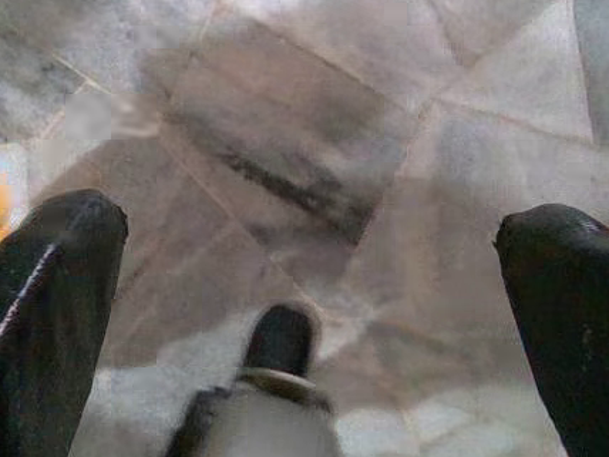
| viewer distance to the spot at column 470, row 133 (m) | 0.68 |
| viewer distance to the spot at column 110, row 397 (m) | 0.65 |
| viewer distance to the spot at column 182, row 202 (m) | 0.66 |
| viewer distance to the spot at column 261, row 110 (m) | 0.67 |
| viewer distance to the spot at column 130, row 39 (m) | 0.66 |
